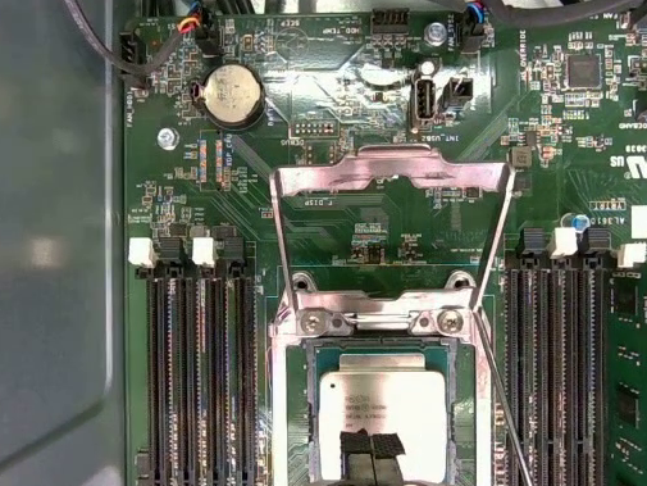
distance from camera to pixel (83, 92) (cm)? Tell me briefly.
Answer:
Pixel (83, 92) has a depth from the camera of 16.2 cm.
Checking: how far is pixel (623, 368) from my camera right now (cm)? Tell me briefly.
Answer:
The camera is separated from pixel (623, 368) by 15.6 cm.
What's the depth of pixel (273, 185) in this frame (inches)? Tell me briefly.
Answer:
The camera sees pixel (273, 185) at a depth of 4.9 in.
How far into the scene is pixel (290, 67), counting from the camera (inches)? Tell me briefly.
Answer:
Pixel (290, 67) sits 7.1 in from the camera.
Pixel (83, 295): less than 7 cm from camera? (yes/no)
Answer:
No
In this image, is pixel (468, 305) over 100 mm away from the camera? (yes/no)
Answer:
Yes
